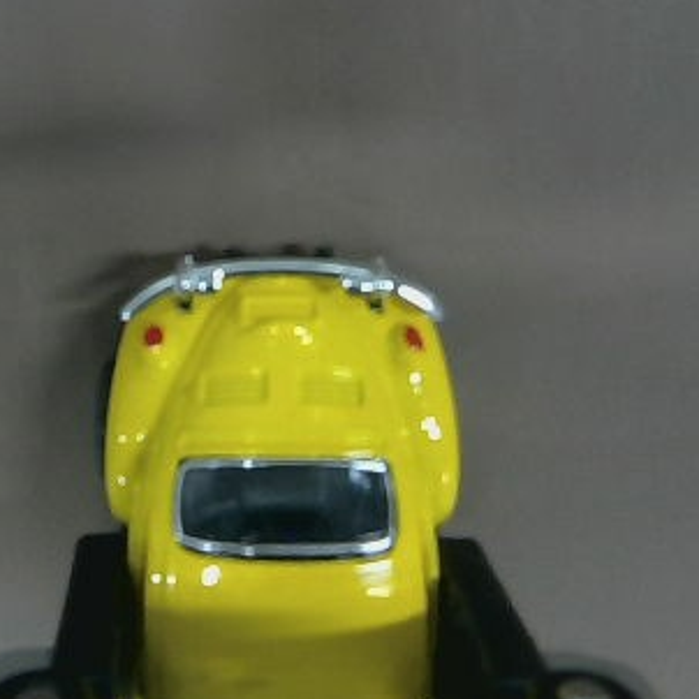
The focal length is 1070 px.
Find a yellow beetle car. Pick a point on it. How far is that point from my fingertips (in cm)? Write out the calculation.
Where the fingertips would meet: pixel (274, 602), depth: about 16.0 cm
Yellow beetle car: pixel (281, 445), depth: about 12.8 cm
Ahead = object depth - fingertip depth = 12.8 - 16.0 = -3.2 cm
Right of the fingertips: about -0.2 cm
Down from the fingertips: about -3.0 cm
Total distance = sqrt(ahead^2 + right^2 + down^2) = sqrt((-3.2)^2 + (-0.2)^2 + (-3.0)^2) = 4.4 cm
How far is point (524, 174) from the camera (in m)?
0.142
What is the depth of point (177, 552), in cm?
12.5
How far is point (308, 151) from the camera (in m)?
0.143
